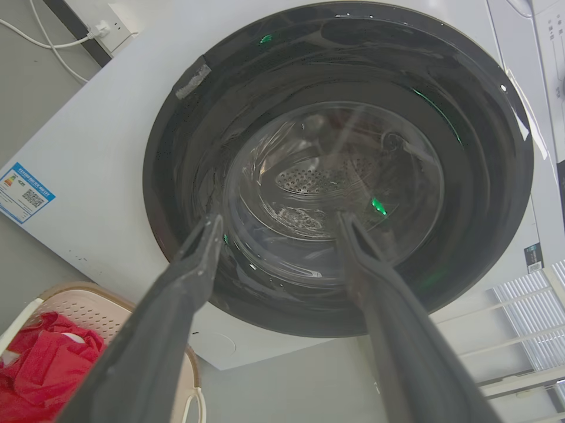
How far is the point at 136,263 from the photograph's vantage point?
504 mm

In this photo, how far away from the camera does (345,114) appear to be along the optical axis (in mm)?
346

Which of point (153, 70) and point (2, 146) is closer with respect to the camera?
point (153, 70)

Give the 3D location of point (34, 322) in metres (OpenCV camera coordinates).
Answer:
(-0.363, 0.164, 0.413)

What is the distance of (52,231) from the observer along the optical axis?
0.479 metres

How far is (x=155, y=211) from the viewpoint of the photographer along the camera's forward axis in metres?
0.397

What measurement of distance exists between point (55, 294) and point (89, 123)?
23.2 centimetres

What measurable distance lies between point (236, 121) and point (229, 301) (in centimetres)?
29.3

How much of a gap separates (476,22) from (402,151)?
0.159 m

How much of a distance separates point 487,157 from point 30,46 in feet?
3.290

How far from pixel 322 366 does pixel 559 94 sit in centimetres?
115.0

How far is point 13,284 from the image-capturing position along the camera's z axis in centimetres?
45.4

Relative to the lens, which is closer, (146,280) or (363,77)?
(363,77)

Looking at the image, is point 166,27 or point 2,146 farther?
point 2,146

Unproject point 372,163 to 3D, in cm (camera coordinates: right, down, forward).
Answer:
(12.9, -7.0, 41.0)

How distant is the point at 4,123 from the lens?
551 millimetres

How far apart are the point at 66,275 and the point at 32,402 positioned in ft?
0.757

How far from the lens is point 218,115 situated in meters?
0.325

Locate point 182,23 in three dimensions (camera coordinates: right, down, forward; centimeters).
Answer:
(-10.6, -20.1, 29.7)

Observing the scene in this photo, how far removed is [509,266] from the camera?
47.8 cm

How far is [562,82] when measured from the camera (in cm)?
33.0
